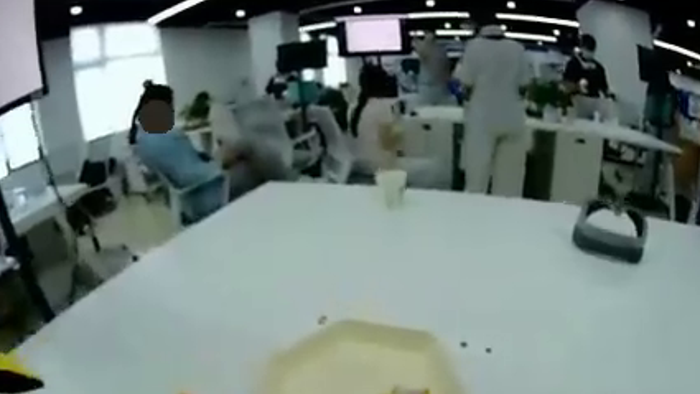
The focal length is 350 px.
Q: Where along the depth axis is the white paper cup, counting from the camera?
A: 81.7 centimetres
